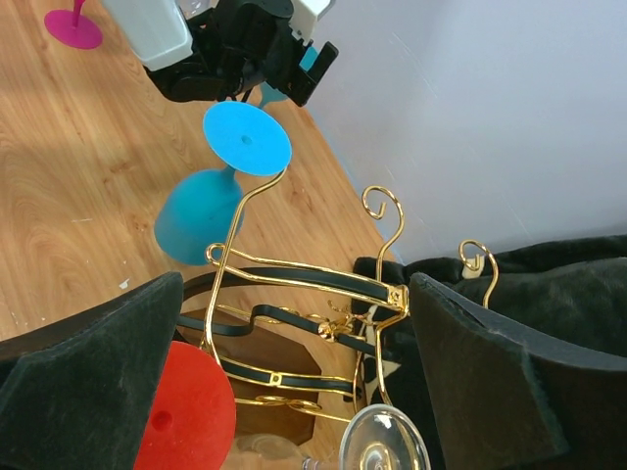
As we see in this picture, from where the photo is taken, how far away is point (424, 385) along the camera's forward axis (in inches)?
17.21

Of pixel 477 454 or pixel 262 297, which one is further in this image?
pixel 262 297

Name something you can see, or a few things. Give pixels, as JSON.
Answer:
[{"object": "wine glass rack", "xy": [333, 329]}]

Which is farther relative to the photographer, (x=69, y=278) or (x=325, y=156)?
(x=325, y=156)

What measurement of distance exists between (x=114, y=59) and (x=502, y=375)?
68.9 cm

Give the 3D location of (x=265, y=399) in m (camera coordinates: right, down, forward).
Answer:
(-0.056, 0.205, 0.468)

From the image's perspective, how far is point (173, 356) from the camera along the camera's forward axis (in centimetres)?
19.9

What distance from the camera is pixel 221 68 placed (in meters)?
0.420

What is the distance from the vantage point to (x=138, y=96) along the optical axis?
1.927 ft

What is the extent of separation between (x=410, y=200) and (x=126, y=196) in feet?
1.578

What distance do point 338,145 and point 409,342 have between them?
453mm

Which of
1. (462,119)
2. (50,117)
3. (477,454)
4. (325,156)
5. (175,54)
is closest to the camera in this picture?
(477,454)

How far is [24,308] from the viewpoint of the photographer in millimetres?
388

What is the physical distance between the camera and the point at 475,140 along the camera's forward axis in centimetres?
60.8

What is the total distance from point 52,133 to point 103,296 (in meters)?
0.228

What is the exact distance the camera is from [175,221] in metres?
0.366

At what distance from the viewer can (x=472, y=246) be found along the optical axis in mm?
657

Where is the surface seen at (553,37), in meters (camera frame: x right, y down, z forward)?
(0.326, -0.262, 0.506)
